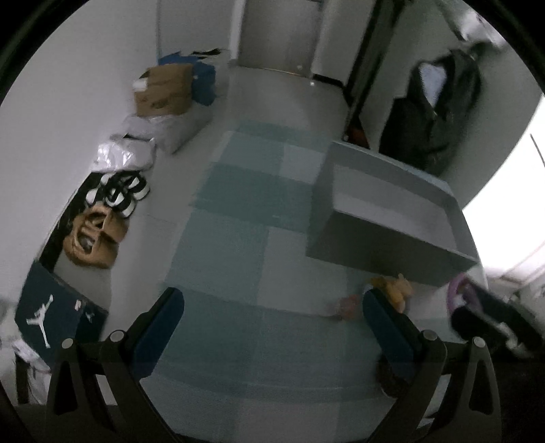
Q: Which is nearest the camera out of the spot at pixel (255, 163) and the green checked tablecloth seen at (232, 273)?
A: The green checked tablecloth seen at (232, 273).
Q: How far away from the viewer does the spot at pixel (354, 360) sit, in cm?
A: It's roughly 13.2 cm from the lens.
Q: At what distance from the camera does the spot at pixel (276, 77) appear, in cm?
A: That's 164.6 cm.
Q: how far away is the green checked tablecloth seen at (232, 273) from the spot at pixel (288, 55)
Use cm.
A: It's about 242.7 cm.
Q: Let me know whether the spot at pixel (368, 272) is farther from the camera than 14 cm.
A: Yes
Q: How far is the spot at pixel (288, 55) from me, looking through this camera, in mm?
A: Estimated at 1640 mm.
